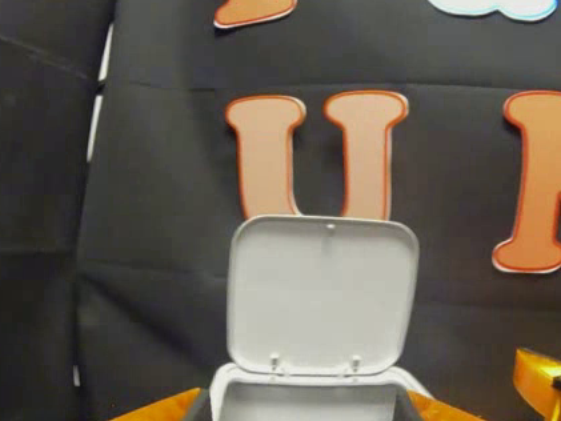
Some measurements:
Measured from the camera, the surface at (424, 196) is 69.3 cm away.
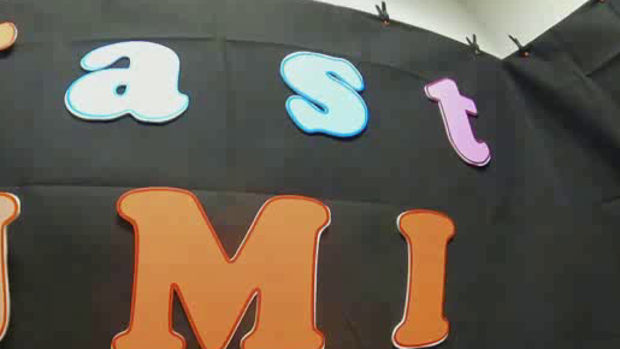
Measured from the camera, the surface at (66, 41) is 76.6 cm away.
